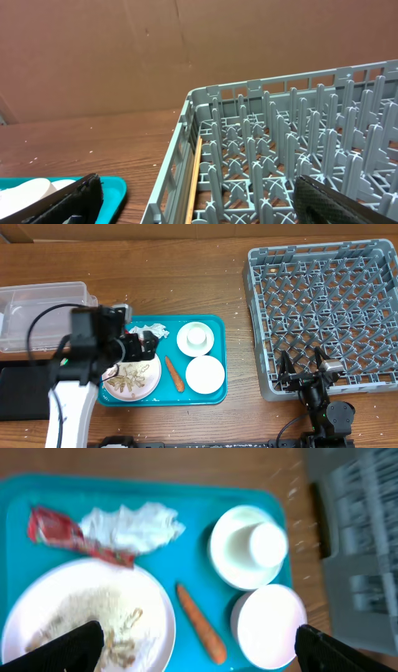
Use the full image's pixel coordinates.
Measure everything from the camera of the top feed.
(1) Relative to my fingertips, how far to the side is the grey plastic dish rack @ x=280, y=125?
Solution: The left/right gap between the gripper fingers and the grey plastic dish rack @ x=280, y=125 measures 14.5 cm to the right.
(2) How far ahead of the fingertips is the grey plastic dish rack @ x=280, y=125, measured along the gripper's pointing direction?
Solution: In the gripper's forward direction, the gap from the tips to the grey plastic dish rack @ x=280, y=125 measures 24.0 cm.
